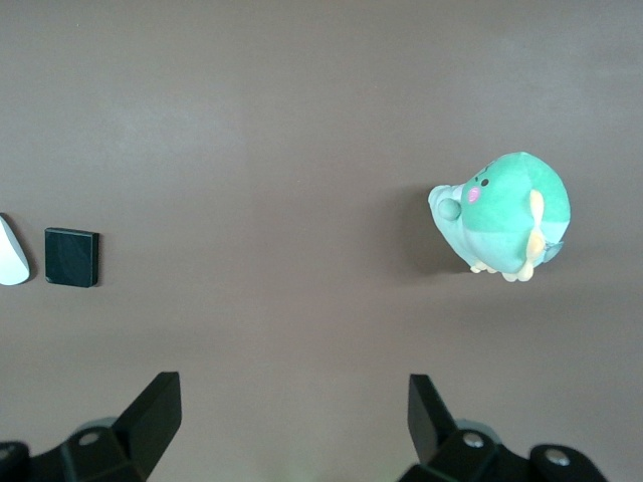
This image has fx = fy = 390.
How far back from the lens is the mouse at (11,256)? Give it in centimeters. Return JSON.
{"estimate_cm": 58.4}
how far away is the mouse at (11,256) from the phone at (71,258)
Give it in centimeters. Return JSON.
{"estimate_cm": 9.7}
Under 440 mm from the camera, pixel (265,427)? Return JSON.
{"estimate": false}
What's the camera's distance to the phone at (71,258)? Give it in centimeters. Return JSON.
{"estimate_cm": 57.7}
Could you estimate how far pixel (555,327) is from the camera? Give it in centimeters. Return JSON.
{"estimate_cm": 57.6}
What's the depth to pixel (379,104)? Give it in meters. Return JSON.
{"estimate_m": 0.534}
